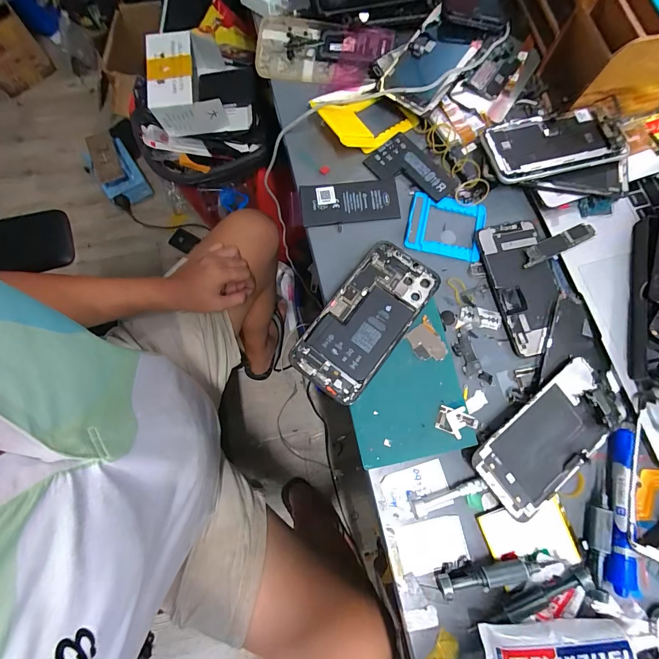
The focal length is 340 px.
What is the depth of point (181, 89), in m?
0.715
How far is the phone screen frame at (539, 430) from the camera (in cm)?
32.0
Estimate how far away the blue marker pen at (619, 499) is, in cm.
30.1
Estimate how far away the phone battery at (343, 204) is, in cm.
38.7
